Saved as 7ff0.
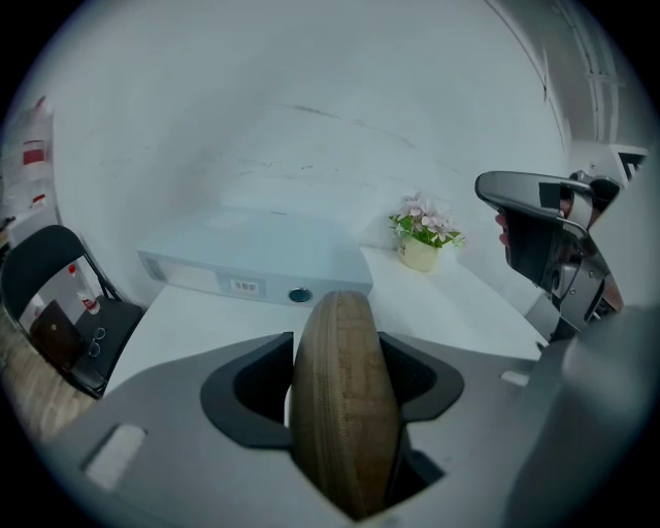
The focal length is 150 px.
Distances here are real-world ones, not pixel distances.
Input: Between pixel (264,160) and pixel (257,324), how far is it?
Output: 13.1 inches
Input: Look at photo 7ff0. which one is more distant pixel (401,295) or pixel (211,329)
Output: Pixel (401,295)
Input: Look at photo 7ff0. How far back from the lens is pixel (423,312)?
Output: 10.8 inches
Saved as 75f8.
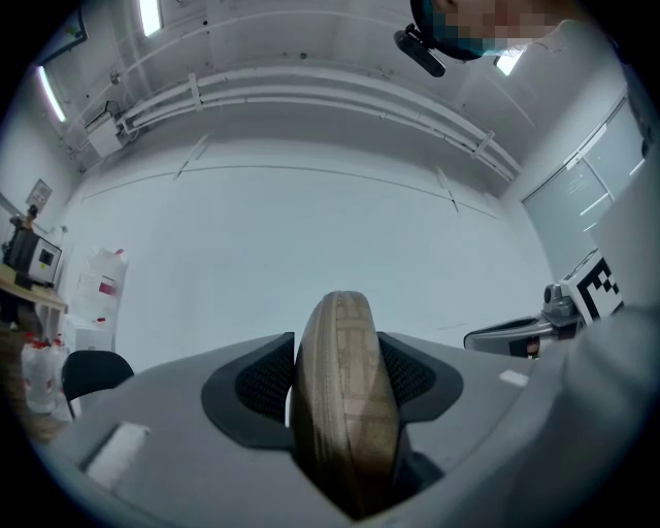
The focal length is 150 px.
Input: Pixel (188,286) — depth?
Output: 24.0 inches
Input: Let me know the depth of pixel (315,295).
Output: 27.6 inches
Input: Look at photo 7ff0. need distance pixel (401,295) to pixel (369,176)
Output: 11.6 inches
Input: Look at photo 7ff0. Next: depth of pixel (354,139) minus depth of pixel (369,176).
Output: -2.1 inches
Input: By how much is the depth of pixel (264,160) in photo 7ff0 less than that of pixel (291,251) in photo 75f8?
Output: 18.3 inches
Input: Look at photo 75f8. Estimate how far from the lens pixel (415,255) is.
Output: 33.9 inches
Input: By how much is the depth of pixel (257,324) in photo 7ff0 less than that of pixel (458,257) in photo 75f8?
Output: 28.9 inches
